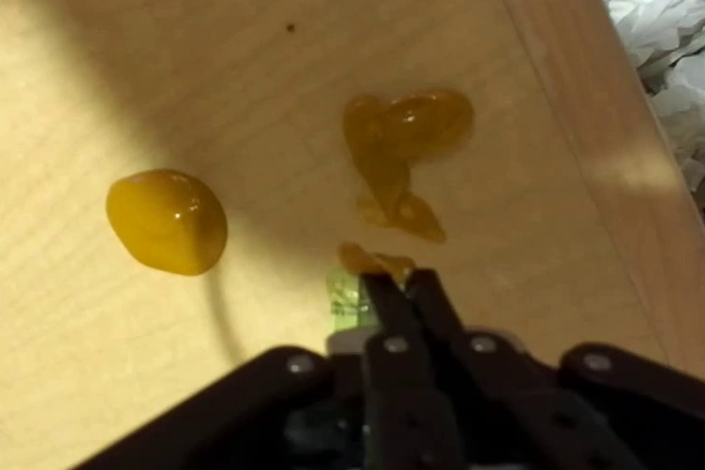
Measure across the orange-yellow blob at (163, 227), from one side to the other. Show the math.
True size ≈ 3.8 cm
Edges: (154, 268), (178, 171)
Size in pixels = √((178 − 154)² + (268 − 171)²) = 100 px
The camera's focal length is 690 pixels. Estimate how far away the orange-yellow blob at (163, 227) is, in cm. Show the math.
Depth = focal length × true size ÷ size in pixels = 690 × 3.8 ÷ 100 = 26.2 cm
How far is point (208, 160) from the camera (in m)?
0.247
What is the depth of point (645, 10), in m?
0.497
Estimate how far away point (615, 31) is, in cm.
20.1
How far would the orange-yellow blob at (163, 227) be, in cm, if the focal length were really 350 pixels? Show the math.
Depth = focal length × true size ÷ size in pixels = 350 × 3.8 ÷ 100 = 13.3 cm
